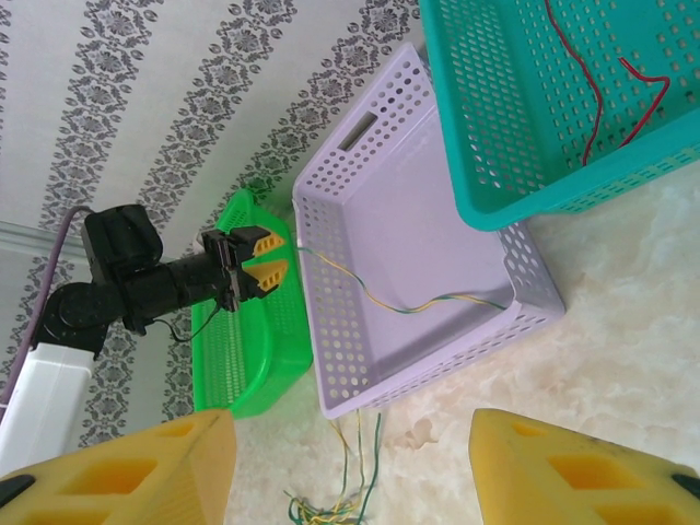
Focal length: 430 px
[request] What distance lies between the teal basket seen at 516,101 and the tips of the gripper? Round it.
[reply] 39 cm
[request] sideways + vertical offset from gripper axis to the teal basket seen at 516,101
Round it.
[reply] right: 16 cm, up: 4 cm
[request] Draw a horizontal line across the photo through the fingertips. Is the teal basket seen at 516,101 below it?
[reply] no
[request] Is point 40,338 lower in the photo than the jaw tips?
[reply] no
